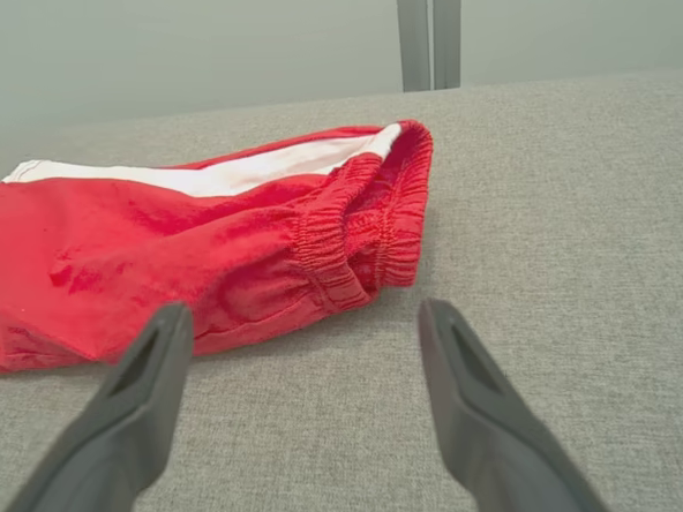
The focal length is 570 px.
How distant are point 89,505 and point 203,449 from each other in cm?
16.6

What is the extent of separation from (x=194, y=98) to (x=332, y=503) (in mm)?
722

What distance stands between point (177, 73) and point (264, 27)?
0.148m

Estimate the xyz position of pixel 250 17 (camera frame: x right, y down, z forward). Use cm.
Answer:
(-11.8, -31.0, 73.5)

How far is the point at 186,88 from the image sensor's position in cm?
80.6

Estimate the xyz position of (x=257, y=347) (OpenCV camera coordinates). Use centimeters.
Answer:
(-3.8, 4.2, 25.5)

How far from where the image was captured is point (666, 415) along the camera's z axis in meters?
0.211

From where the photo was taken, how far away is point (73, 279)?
0.281m

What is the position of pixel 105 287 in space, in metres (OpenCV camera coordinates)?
(-0.111, 0.015, 0.257)

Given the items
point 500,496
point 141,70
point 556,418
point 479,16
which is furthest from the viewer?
point 141,70

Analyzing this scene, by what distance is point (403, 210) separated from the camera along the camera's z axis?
9.69 inches

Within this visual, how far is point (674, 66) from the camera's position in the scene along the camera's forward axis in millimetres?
714

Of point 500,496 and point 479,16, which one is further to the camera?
point 479,16

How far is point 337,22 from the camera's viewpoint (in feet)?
2.390

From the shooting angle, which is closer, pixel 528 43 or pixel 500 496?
pixel 500 496

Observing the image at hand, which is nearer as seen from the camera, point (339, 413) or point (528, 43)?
point (339, 413)

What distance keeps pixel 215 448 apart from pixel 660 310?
192 millimetres

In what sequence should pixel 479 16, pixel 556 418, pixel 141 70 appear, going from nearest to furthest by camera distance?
pixel 556 418 → pixel 479 16 → pixel 141 70

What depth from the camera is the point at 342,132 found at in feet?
1.007

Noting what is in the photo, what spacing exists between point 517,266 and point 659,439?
0.096 m

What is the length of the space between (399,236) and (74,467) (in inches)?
7.07

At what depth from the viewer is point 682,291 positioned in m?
0.254

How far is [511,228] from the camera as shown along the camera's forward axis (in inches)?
11.71
